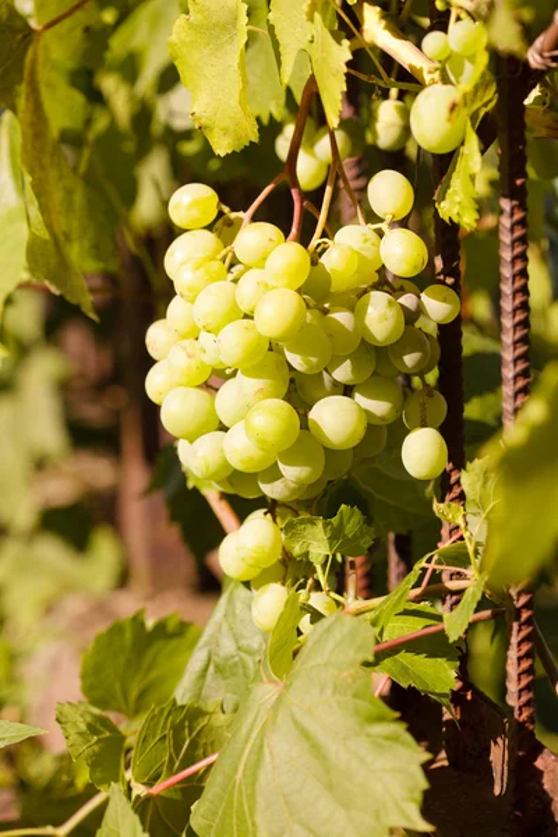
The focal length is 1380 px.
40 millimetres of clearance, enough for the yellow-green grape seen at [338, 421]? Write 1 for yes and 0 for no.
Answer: 1
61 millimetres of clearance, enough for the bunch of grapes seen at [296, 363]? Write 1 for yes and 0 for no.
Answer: 0
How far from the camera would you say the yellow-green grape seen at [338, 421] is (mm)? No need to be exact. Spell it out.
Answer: five hundred six millimetres
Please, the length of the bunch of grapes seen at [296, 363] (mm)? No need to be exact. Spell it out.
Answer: one hundred seventy-two millimetres
